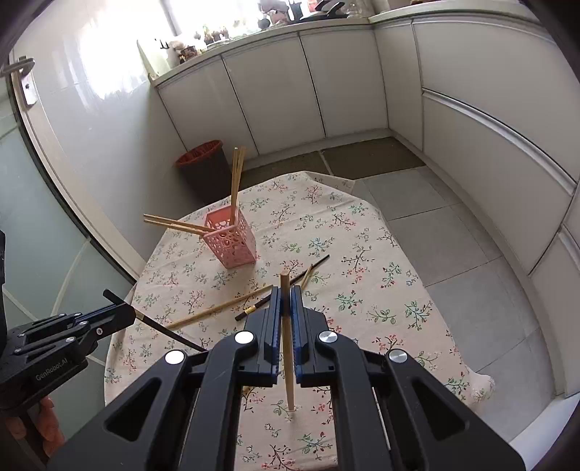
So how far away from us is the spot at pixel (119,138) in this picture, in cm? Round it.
63 centimeters
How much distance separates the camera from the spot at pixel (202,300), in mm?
408 millimeters
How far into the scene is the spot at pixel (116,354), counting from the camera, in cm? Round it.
35 centimeters
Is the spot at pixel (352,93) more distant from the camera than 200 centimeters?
No
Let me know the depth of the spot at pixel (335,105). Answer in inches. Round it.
41 inches
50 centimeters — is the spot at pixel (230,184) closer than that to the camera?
No
